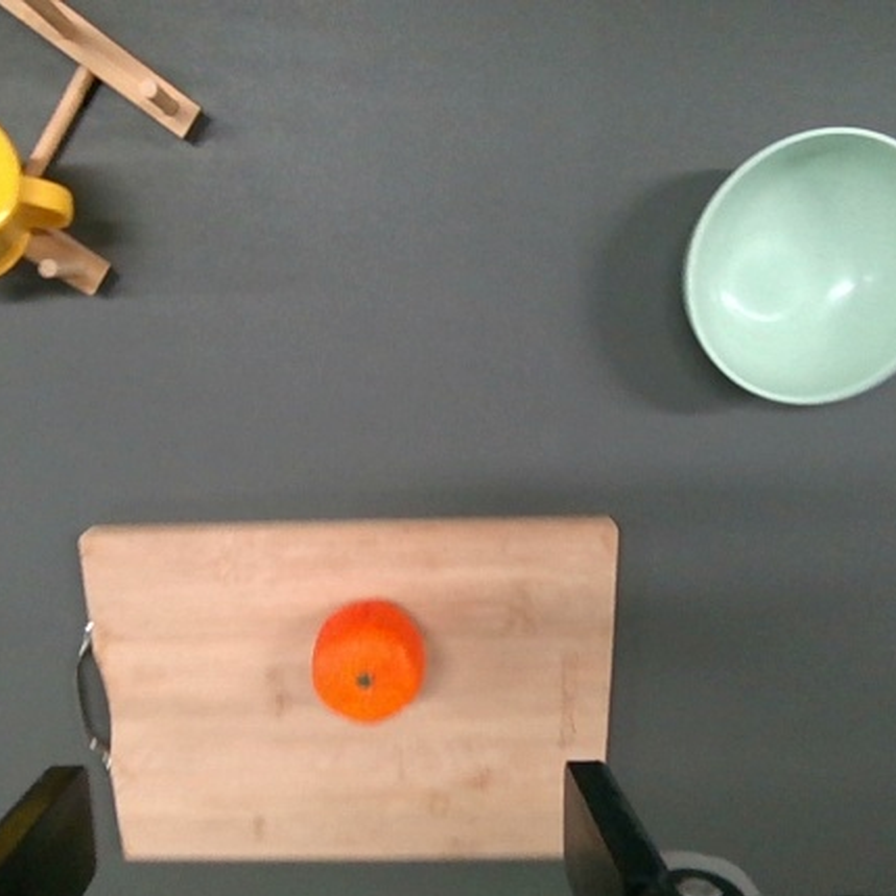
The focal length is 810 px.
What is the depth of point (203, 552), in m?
0.497
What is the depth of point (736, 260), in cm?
44.8
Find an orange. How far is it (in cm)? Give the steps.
Location: (368, 658)
Edge pixels: (368, 600), (368, 721)
Apparent span = 721 - 600 = 121 px
Real span: about 7.1 cm
Depth = focal length * real span / apparent span = 810 * 7.1 / 121 = 47.5 cm
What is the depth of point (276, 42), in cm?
43.2
